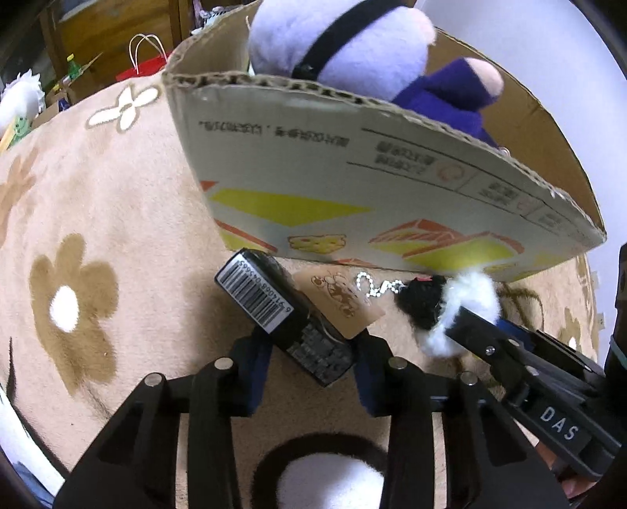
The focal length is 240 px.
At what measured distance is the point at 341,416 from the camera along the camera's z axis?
0.557ft

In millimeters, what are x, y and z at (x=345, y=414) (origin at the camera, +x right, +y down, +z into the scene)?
(30, 134, 171)

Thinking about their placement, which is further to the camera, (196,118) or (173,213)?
(173,213)

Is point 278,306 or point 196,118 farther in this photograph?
point 278,306

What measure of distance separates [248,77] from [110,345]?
0.218 metres

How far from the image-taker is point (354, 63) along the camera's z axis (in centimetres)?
6.8

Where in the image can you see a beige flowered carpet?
[118,204]

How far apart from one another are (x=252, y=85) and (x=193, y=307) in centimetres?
16.3

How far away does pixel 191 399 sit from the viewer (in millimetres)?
60

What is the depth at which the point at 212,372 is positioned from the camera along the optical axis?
0.074 metres

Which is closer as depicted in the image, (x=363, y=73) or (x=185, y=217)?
(x=363, y=73)

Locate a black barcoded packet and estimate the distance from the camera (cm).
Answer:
(274, 309), 10.0 cm

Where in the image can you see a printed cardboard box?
[353, 188]

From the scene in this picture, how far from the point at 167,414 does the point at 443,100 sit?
0.163 m

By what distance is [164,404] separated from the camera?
0.190 feet

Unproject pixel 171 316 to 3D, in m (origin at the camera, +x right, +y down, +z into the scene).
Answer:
(-0.109, 0.048, 0.164)

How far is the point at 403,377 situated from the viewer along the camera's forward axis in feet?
0.226

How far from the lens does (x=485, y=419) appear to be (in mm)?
50

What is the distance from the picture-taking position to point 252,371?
8.1cm

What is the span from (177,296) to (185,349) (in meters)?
0.042

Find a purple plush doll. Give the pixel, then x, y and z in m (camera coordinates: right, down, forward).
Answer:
(353, 51), at (0.016, -0.075, 0.064)
